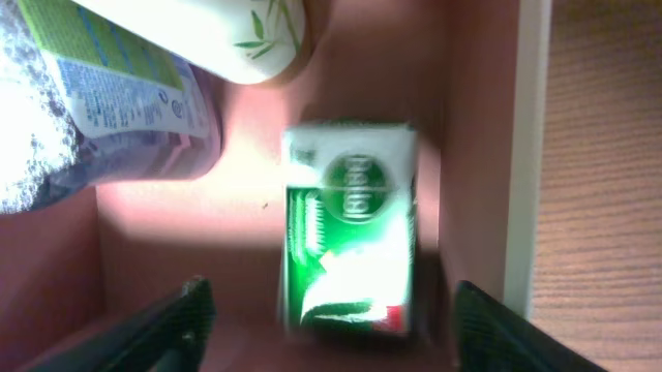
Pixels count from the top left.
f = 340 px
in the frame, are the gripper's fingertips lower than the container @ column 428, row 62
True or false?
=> True.
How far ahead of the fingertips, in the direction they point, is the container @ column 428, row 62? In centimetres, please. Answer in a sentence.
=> Depth-wise, along the approach, the container @ column 428, row 62 lies in front of the fingers by 9.8 cm.
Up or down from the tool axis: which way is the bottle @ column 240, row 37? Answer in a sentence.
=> To aim directly at the bottle @ column 240, row 37, the end effector must shift, in its own frame, up.
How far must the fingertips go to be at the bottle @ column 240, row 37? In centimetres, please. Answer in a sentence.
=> Right now, the bottle @ column 240, row 37 is 8.0 cm from the gripper tips.
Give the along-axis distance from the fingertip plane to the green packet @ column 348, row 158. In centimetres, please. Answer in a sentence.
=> Projected onto the approach axis, the distance from the fingertips to the green packet @ column 348, row 158 comes to 5.6 cm.
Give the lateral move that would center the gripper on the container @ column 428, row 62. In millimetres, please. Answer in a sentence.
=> Lining my fingers up with the container @ column 428, row 62 takes a sideways move of 47 mm right.
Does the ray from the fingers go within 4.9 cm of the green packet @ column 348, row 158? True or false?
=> true
